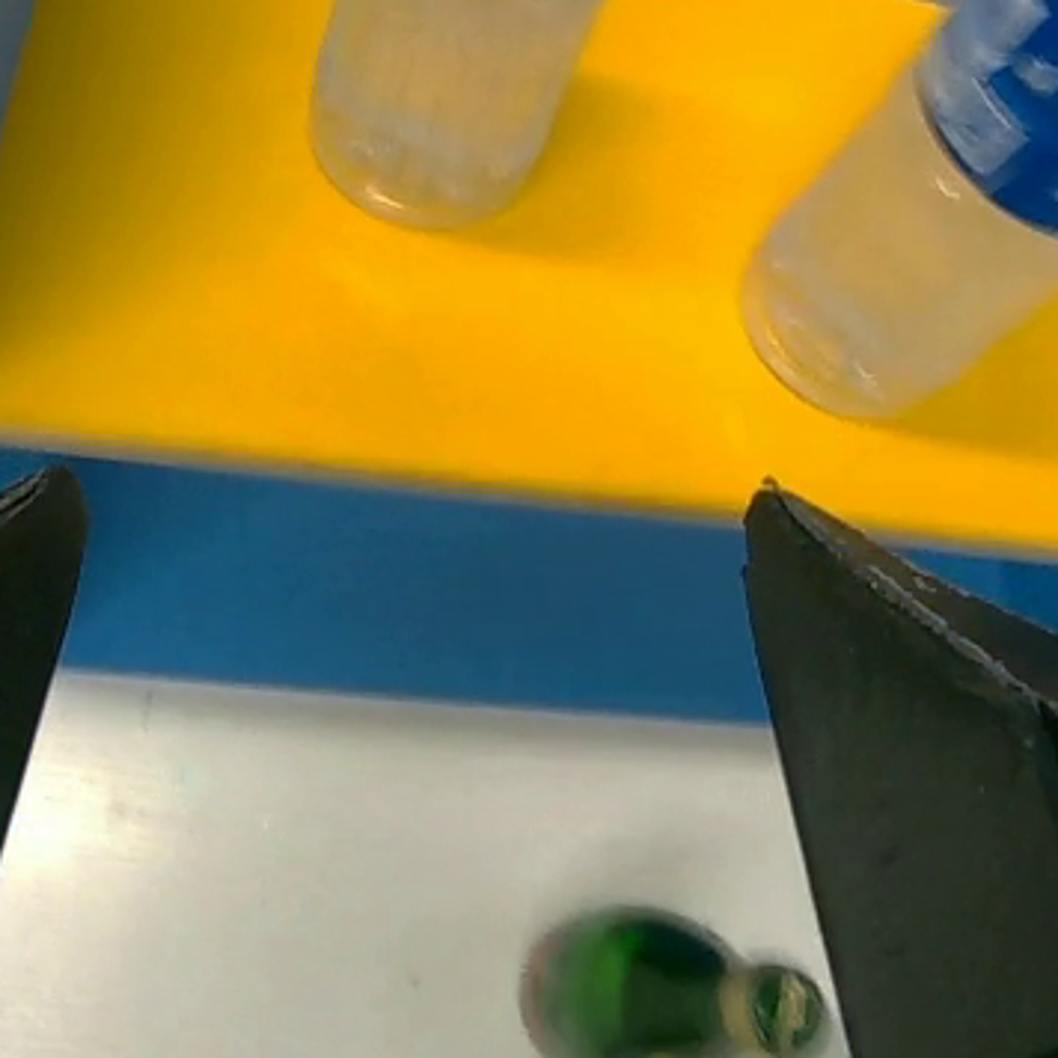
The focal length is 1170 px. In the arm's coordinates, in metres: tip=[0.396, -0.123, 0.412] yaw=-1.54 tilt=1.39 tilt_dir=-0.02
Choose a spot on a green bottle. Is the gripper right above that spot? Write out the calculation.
Green bottle: pixel (628, 988)
Going straight down, the gripper lands at: (202, 850)
Offset right in the image ≈ 0.144 m
Offset up in the image ≈ -0.049 m
Image right, in the arm's axes = (cos(yaw), sin(yaw)) = (cos(-1.54), sin(-1.54)) = (0.031, -1.000)
Image up, in the arm's axes = (-sin(yaw), cos(yaw)) = (1.000, 0.031)
Move = offset right × image right + offset up × image up = 0.144 × (0.031, -1.000) + (-0.049) × (1.000, 0.031) = (-0.045, -0.146) m
Target = tip + move = (0.396, -0.123) + (-0.045, -0.146) = (0.351, -0.269) m
Length of the move = √((-0.045)² + (-0.146)²) = 0.153 m
Lined up (within 0.02 m)? 0.153 ≥ 0.02, so no
